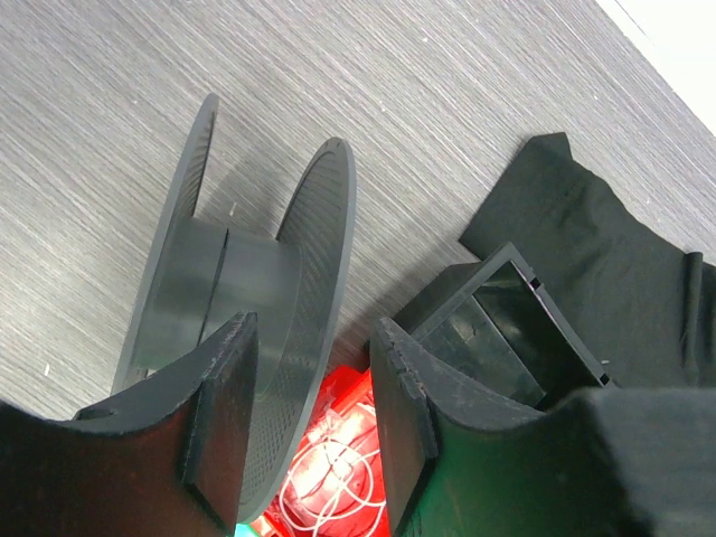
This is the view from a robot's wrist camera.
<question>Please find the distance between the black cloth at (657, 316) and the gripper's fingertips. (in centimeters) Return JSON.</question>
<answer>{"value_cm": 41.8}</answer>
